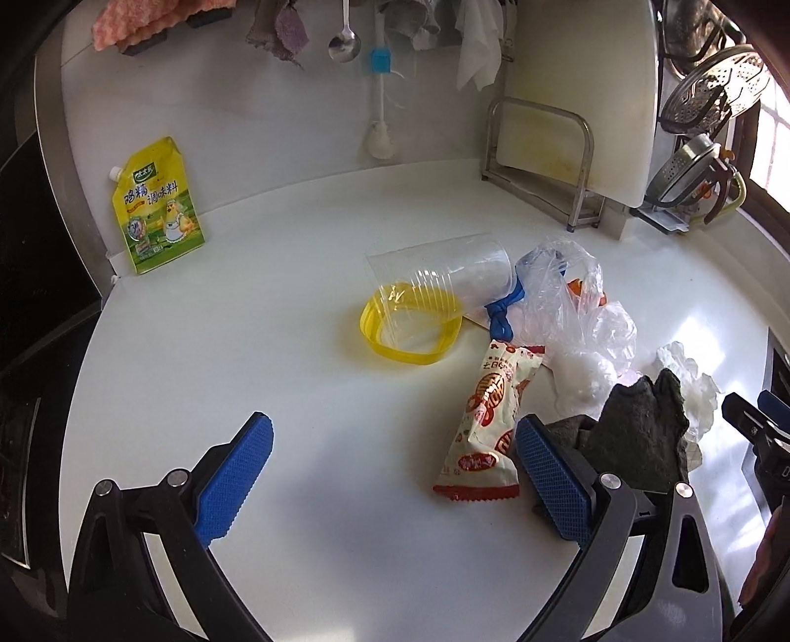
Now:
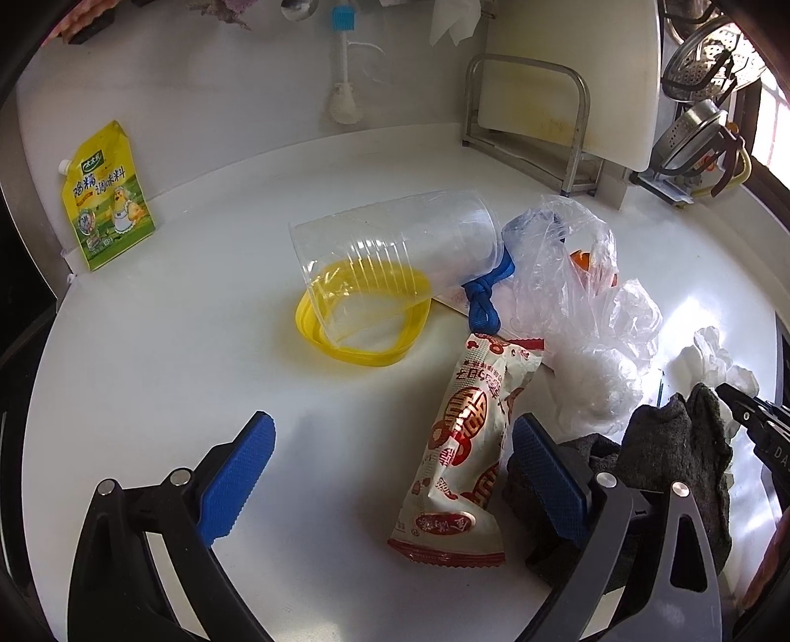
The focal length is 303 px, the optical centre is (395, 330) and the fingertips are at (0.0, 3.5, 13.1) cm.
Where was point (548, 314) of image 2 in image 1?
[548, 327]
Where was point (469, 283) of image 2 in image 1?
[490, 304]
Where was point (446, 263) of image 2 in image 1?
[473, 290]
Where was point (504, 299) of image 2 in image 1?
[516, 317]
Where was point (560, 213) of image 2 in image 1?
[560, 250]
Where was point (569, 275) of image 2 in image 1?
[565, 299]
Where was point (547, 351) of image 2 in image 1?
[546, 355]
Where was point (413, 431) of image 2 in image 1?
[449, 410]
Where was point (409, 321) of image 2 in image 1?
[445, 332]
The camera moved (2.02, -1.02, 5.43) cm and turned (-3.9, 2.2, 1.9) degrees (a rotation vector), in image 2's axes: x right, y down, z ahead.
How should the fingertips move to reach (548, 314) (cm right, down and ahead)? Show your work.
Match in image 1: (548, 327)
Lens distortion: too large to triangulate
Depth ~ 14.3 cm
Right of the camera ~ 8.0 cm
Down from the camera ~ -0.8 cm
Offset = (right, down, depth) - fingertips = (8.0, -0.8, 14.3) - (0.0, 3.5, 13.1) = (8.0, -4.3, 1.2) cm
Between the fingers? no
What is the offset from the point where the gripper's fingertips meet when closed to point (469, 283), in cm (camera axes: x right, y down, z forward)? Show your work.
Match in image 1: (490, 304)
Lens distortion: small
With the camera's turn undone = (490, 304) rotated by (3.9, -2.2, -1.9) degrees = (477, 281)
Shift in x = 477 - 469 = 8 px, too small to triangulate
Depth ~ 16.8 cm
Right of the camera = (x - centre x) * depth / focal length = (469 - 395) * 16.8 / 303 = 4.1 cm
Down from the camera = (y - centre y) * depth / focal length = (283 - 330) * 16.8 / 303 = -2.6 cm
Offset = (right, down, depth) - fingertips = (4.1, -2.6, 16.8) - (0.0, 3.5, 13.1) = (4.1, -6.1, 3.7) cm
Between the fingers? no
